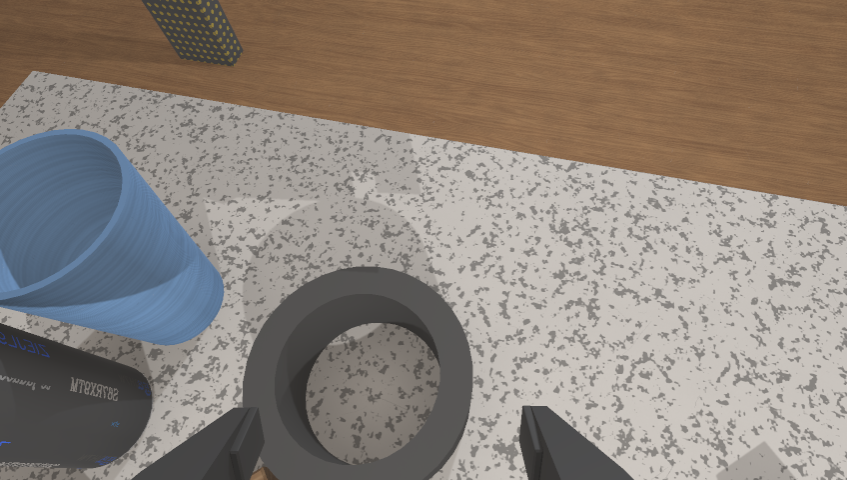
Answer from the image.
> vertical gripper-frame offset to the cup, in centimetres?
up: 1.5
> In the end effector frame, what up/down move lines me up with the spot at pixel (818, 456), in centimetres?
down: 8.4
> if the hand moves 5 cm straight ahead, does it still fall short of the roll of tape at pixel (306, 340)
Yep
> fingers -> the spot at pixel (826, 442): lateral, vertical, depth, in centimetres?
right: 20.6, then down: 8.0, then forward: 6.9
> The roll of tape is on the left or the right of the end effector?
left
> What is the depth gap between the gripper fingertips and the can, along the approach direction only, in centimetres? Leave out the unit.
5.3
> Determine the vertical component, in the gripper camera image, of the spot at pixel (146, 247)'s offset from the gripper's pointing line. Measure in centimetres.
up: 1.8
